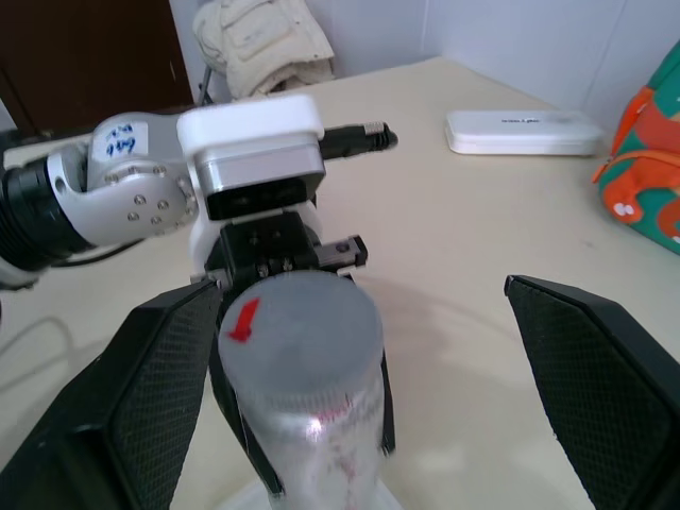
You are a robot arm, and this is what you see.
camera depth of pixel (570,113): 0.58 meters.
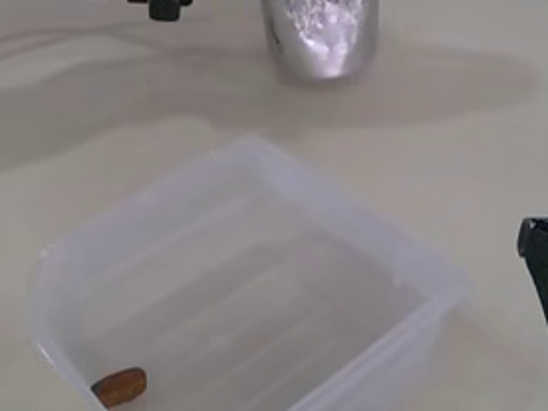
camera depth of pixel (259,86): 0.39 meters.
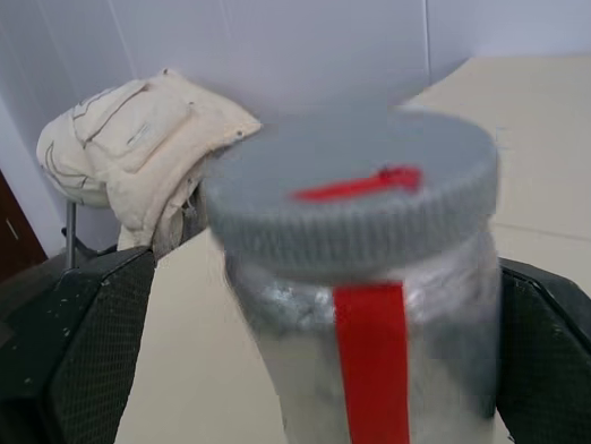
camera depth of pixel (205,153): 0.78 meters.
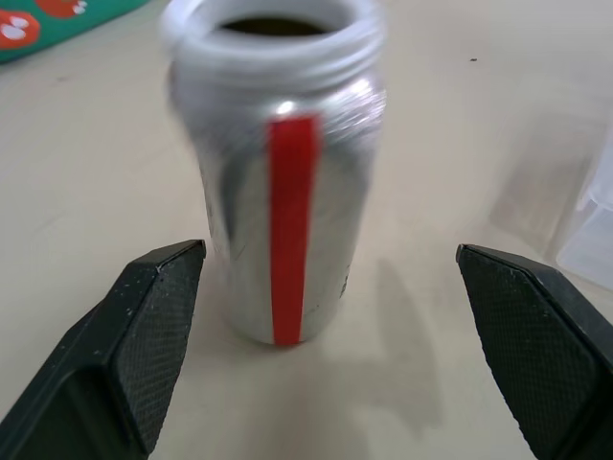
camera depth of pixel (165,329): 0.07 meters.
